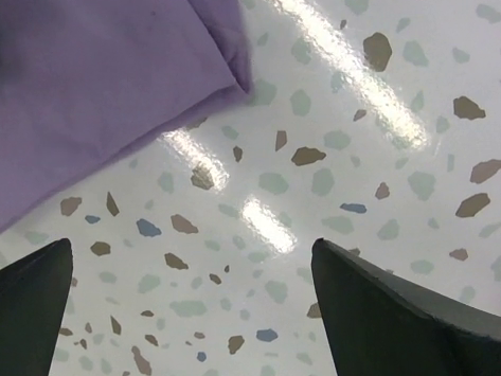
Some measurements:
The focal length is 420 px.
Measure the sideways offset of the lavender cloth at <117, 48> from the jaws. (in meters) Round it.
I'd say 0.05 meters to the left.

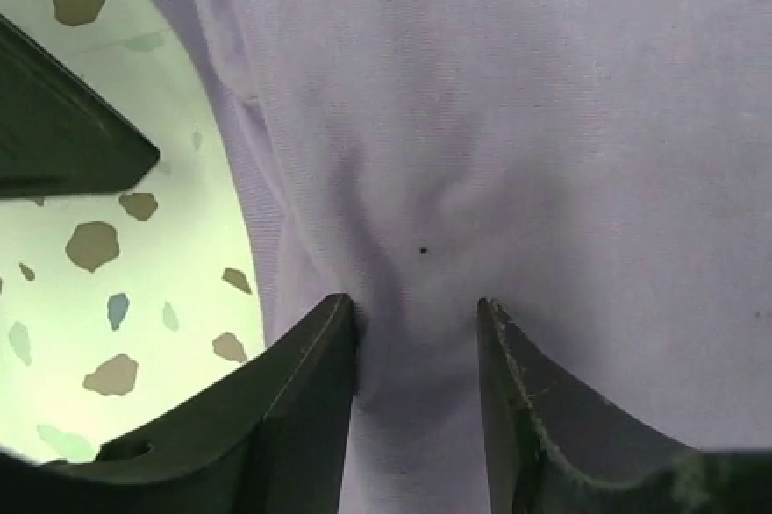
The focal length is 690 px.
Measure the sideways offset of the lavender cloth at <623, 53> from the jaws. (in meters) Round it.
I'd say 0.04 meters to the right.

